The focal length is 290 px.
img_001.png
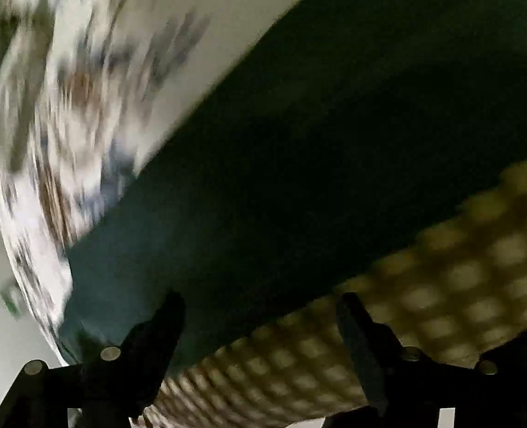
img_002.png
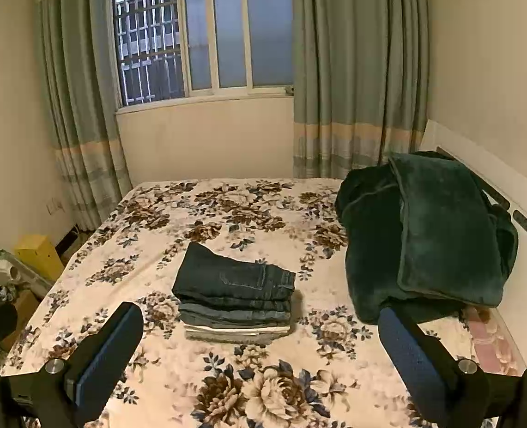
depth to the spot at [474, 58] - 937 mm.
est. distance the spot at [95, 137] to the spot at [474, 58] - 2395 mm.
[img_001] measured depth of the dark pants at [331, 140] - 102 mm.
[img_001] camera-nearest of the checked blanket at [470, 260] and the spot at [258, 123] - The checked blanket at [470, 260].
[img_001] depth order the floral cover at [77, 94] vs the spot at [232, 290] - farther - The floral cover at [77, 94].
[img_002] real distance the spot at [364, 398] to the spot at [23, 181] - 2319 mm.
